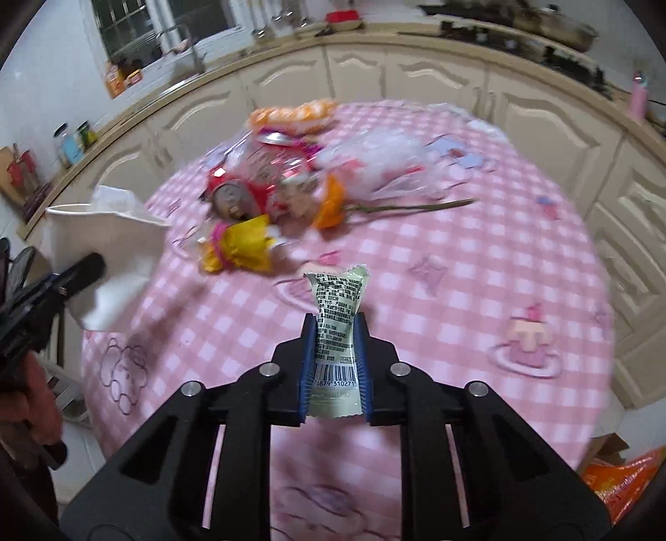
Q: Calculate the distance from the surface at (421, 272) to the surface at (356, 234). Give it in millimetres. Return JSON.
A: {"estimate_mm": 60}
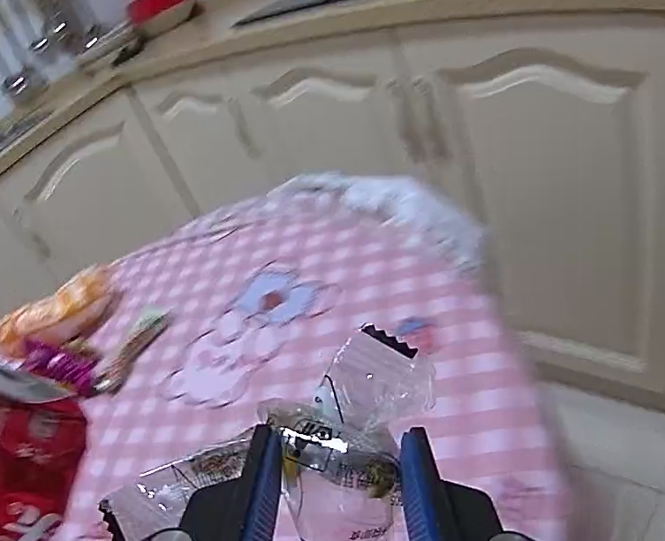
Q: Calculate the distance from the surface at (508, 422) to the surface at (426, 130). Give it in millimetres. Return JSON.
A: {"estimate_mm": 652}
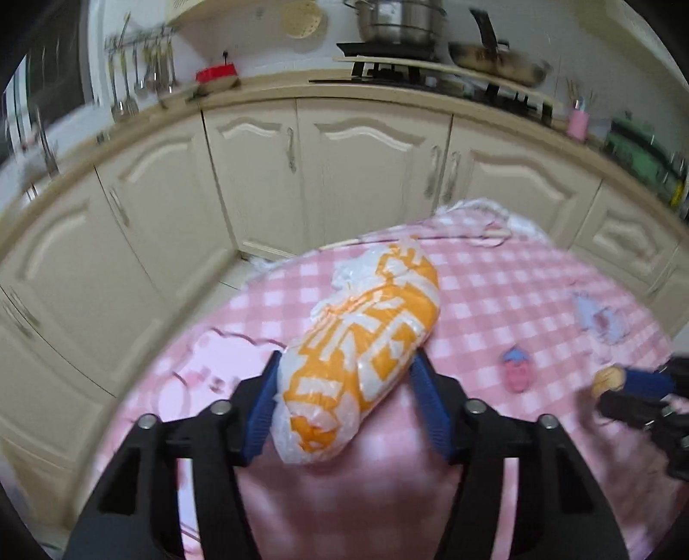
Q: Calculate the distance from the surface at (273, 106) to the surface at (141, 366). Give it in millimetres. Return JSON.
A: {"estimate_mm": 1036}
